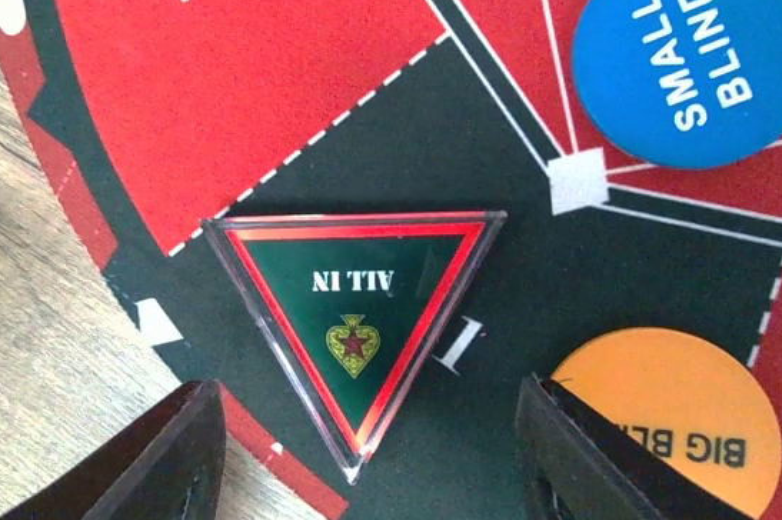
With x increasing to the right across the image, is the x-coordinate of the triangular marker at (x=352, y=296) less than that of the blue button disc at (x=698, y=39)?
yes

If the triangular marker at (x=352, y=296) were spun around to face directly away from the blue button disc at (x=698, y=39), which side of the picture would it be facing, right or left?
left

